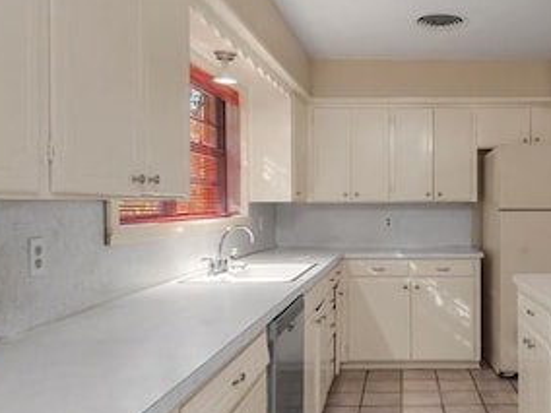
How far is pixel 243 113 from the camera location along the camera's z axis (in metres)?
4.13

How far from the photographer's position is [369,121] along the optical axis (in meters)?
4.36

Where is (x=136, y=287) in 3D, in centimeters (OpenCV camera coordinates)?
(-55, 35, 247)

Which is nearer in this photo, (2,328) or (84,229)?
(2,328)

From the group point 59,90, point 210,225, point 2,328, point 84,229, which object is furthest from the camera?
point 210,225

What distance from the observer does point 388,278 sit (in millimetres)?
4043

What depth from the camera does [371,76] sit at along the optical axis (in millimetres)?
4379

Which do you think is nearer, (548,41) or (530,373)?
(530,373)

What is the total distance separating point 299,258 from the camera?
375cm

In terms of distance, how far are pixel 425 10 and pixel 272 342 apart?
7.73ft

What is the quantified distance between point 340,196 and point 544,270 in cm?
176

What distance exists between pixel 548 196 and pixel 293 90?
2060 mm

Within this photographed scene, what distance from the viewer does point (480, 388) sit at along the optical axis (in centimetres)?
351

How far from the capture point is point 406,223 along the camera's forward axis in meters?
4.60

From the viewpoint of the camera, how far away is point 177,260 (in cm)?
288

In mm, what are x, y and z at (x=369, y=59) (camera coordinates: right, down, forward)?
(819, -1259, 4379)

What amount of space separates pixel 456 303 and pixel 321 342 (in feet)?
4.62

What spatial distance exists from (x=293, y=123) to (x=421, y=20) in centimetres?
121

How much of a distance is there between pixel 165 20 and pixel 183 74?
0.21 meters

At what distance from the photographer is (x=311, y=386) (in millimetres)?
2758

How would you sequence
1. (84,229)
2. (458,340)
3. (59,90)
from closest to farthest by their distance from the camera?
(59,90)
(84,229)
(458,340)

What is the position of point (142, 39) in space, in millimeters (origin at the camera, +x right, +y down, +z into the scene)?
(-386, -525, 1790)

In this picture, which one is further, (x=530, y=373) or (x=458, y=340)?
(x=458, y=340)
